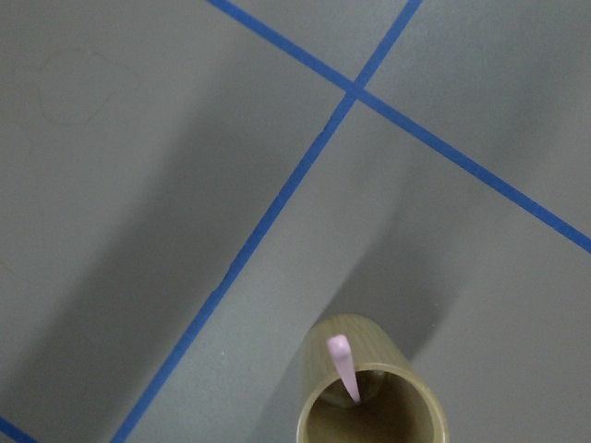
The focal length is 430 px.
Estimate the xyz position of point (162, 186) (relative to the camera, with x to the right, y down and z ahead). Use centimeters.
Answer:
(-11.2, -2.8, 35.5)

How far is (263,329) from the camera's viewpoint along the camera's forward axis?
0.355 m

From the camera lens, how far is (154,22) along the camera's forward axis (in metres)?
0.355

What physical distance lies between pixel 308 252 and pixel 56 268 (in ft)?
0.688

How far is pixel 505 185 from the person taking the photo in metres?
0.355

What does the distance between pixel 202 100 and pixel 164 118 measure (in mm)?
35

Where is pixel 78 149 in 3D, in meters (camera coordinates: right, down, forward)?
(-0.181, -0.058, 0.355)

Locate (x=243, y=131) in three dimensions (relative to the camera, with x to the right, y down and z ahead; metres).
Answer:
(-0.044, -0.074, 0.355)

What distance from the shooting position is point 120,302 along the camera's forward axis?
13.95 inches

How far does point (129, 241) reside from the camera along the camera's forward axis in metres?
0.355

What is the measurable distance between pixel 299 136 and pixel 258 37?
0.089 meters

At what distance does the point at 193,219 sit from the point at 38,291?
14.2cm

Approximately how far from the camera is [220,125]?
35.5 centimetres

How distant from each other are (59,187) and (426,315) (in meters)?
0.323

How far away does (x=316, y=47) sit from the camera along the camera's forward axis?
355 mm

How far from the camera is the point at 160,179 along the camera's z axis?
1.165 feet

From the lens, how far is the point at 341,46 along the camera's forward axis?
1.165ft

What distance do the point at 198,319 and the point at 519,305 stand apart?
26.8cm
